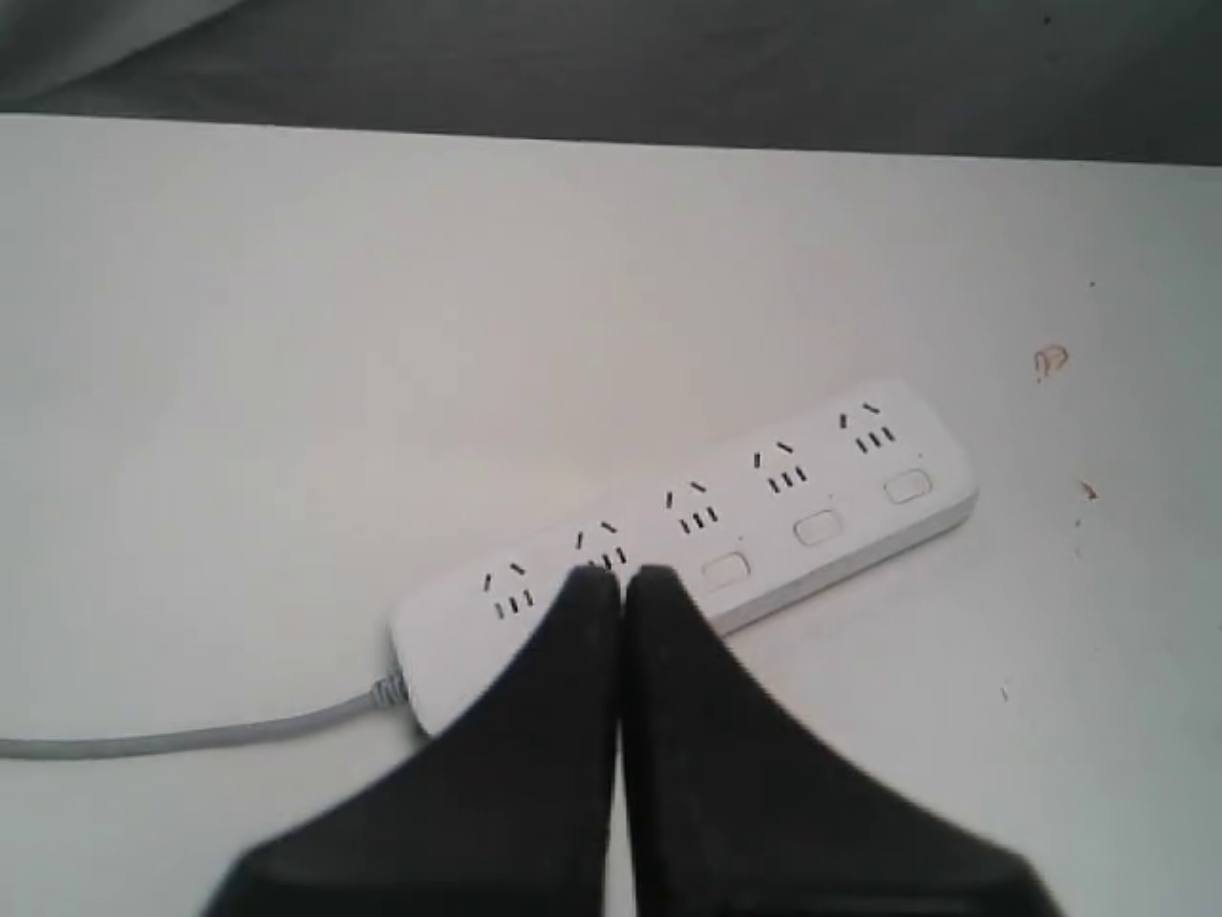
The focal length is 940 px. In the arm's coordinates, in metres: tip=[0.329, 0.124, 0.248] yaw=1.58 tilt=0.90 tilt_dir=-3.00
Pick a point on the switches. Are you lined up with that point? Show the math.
Switches: at (820, 526)
Where the gripper would land if lowered vertically: (710, 878)
Offset right in the picture ≈ 0.052 m
Offset up in the picture ≈ 0.130 m
Picture right, in the arm's axes = (cos(yaw), sin(yaw)) = (cos(1.58), sin(1.58)) = (-0.009, 1.000)
Picture up, in the arm's axes = (-sin(yaw), cos(yaw)) = (-1.000, -0.009)
Move = offset right × picture right + offset up × picture up = 0.052 × (-0.009, 1.000) + 0.130 × (-1.000, -0.009) = (-0.130, 0.051) m
Goal = tip + move = (0.329, 0.124) + (-0.130, 0.051) = (0.199, 0.175) m
Length of the move = √((-0.130)² + 0.051²) = 0.140 m
Lined up (within 0.02 m)? 0.140 ≥ 0.02, so no
